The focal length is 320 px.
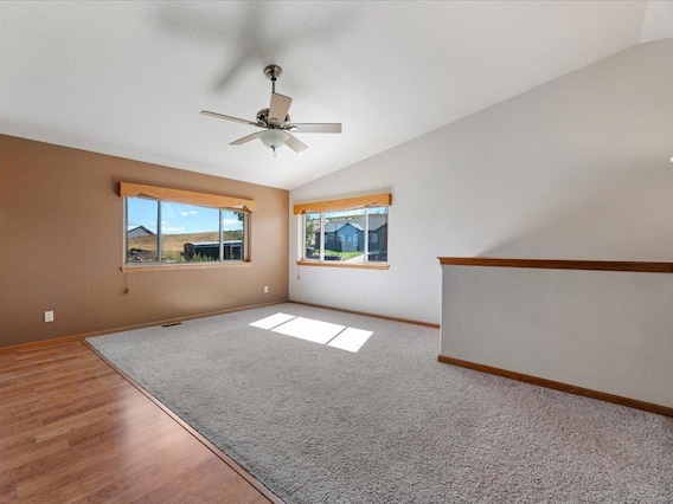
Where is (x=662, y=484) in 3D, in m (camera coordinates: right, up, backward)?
(1.55, -1.11, -1.53)

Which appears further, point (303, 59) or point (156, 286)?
point (156, 286)

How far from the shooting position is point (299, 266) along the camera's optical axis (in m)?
6.20

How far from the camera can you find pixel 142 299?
4396 mm

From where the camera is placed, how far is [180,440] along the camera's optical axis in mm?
1833

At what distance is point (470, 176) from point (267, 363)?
332 cm

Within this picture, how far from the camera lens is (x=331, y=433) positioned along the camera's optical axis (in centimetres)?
190

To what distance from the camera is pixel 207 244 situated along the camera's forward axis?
525cm

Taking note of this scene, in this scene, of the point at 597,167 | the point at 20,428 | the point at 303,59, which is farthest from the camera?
the point at 597,167

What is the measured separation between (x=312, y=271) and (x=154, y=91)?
12.3ft

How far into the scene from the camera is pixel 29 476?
1529 millimetres

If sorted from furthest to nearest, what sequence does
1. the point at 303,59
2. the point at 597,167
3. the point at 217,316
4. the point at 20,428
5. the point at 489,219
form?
1. the point at 217,316
2. the point at 489,219
3. the point at 597,167
4. the point at 303,59
5. the point at 20,428

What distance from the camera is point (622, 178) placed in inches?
126

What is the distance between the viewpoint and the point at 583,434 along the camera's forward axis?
6.32 ft

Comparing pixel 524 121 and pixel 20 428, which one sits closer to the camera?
pixel 20 428

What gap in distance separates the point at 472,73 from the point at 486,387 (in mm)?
2999

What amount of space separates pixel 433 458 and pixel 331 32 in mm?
3017

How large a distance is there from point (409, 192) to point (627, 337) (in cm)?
296

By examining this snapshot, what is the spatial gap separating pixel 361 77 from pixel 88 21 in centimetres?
219

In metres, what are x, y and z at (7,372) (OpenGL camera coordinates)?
(-2.96, -1.08, -2.80)

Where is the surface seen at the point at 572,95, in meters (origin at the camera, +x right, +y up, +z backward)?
(2.55, 1.69, -3.45)

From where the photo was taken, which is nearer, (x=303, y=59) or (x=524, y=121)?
(x=303, y=59)

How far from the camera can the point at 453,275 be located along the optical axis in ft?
10.1
